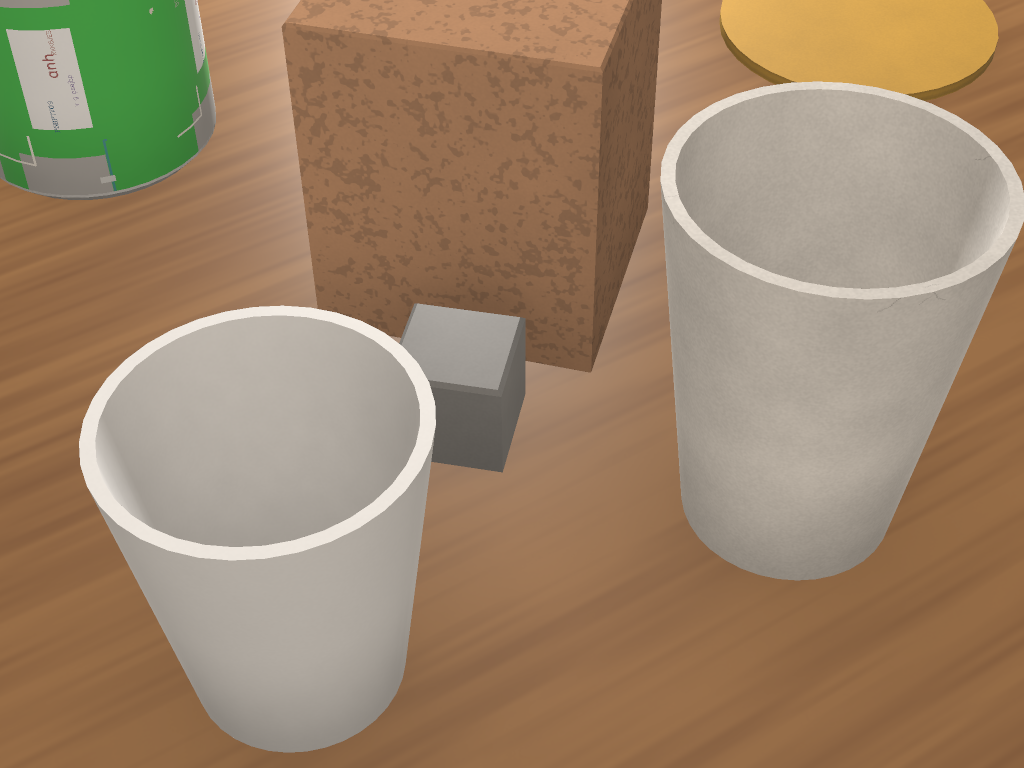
the depth at the cup located at [815, 362]?
(A) 465 millimeters
(B) 300 millimeters
(B)

the depth at point [922, 167]?
(A) 165 millimeters
(B) 335 millimeters
(B)

the depth at the cube located at [470, 381]?
(A) 58 millimeters
(B) 368 millimeters
(C) 198 millimeters
(D) 107 millimeters
(B)

the depth at the box located at [475, 158]?
(A) 183 millimeters
(B) 44 millimeters
(C) 90 millimeters
(D) 371 millimeters
(D)

the depth at point [1017, 443]?
(A) 250 millimeters
(B) 392 millimeters
(B)

